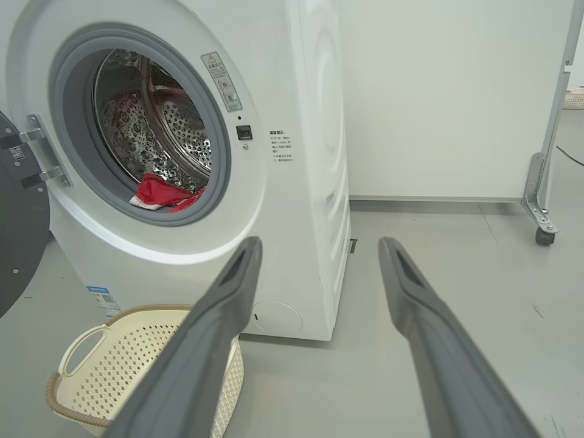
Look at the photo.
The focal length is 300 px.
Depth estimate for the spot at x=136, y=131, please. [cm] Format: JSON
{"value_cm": 65.7}
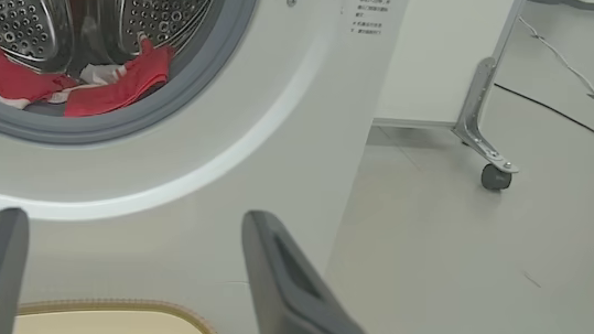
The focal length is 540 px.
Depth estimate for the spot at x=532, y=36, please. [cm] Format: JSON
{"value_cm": 237.1}
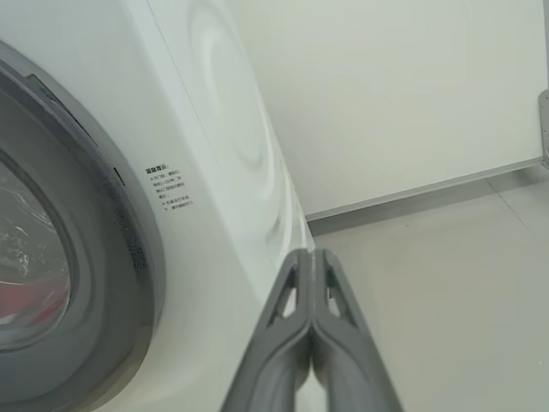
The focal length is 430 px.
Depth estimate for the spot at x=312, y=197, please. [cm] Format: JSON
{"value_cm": 102.0}
